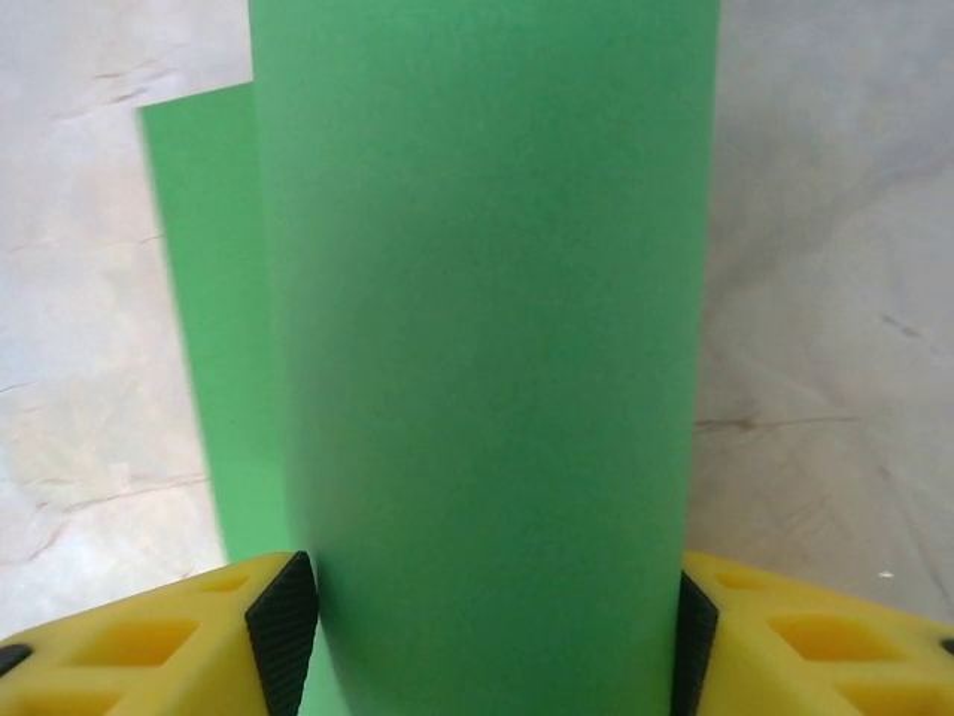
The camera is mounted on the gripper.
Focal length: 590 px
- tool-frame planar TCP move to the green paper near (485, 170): Right: 0.000 meters / up: 0.063 meters
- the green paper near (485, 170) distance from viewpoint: 0.065 meters
